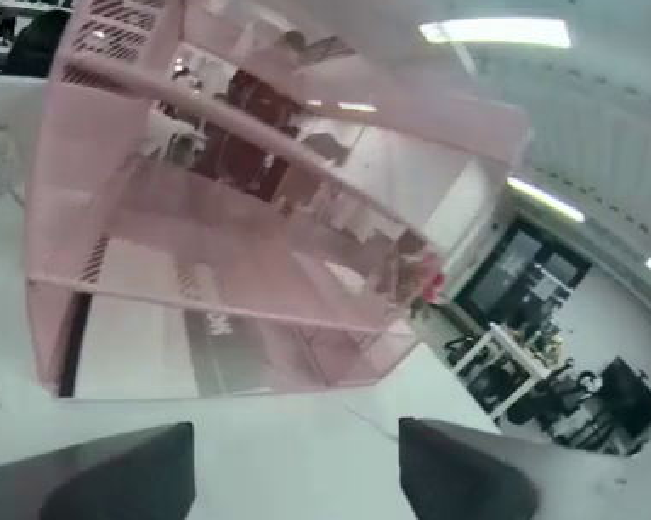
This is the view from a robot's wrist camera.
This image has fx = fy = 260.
Tell me the distance between the camera and point [449, 386]. (Unit: centimeters) Use a full sentence.
The estimated depth of point [449, 386] from the camera is 39.2cm.
I'd like the distance from the camera to point [495, 401]. (Unit: centimeters) Use a full sentence.
Seen from the camera, point [495, 401] lies at a depth of 200.5cm.
please estimate depth for point [514, 415]
(Unit: centimeters) Use a full sentence.
Point [514, 415] appears at a camera distance of 168.6cm.
point [330, 425] vs point [259, 439], which is further away
Use a full sentence.
Of point [330, 425] and point [259, 439], the camera is farther from point [330, 425].
